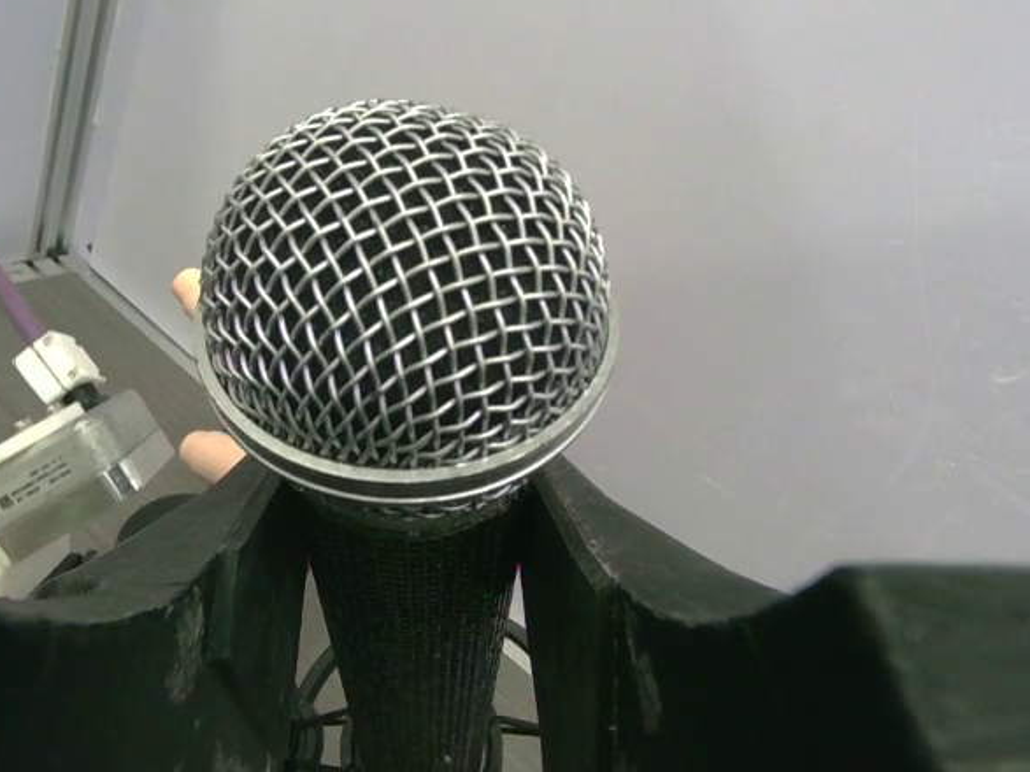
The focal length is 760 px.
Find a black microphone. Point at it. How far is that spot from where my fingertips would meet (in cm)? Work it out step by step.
Where the fingertips would meet: at (415, 452), depth ≈ 14.9 cm
Black microphone: at (406, 343), depth ≈ 7.6 cm
Ahead = object depth - fingertip depth = 7.6 - 14.9 = -7.3 cm
Right of the fingertips ≈ 0.0 cm
Down from the fingertips ≈ -2.0 cm
Total distance = sqrt(ahead^2 + right^2 + down^2) = sqrt((-7.3)^2 + 0.0^2 + (-2.0)^2) = 7.6 cm
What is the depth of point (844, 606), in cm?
3.7
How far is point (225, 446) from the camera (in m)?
0.405
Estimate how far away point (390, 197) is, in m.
0.080
